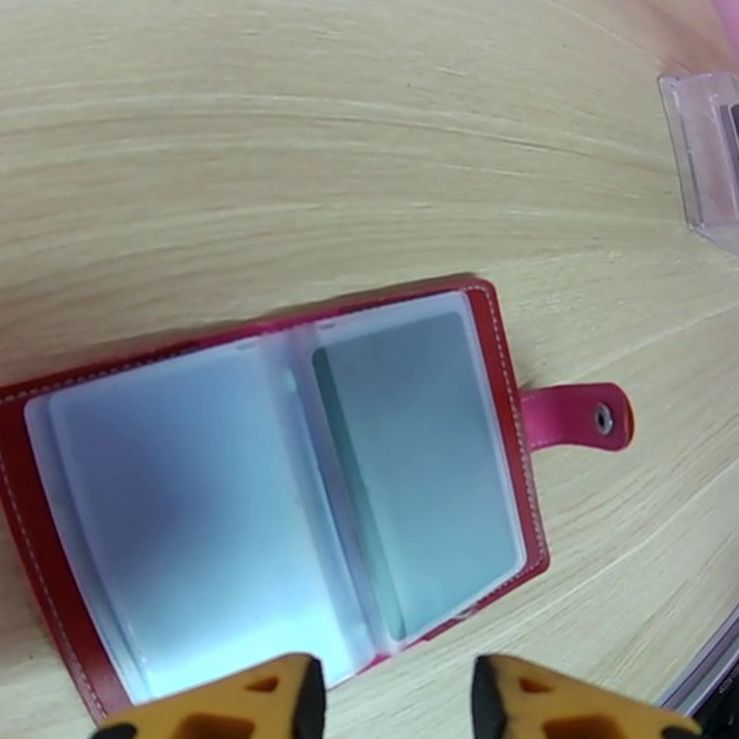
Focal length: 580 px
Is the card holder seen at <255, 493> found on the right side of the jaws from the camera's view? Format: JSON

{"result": false}

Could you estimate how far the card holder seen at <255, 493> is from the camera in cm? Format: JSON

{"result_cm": 13.5}

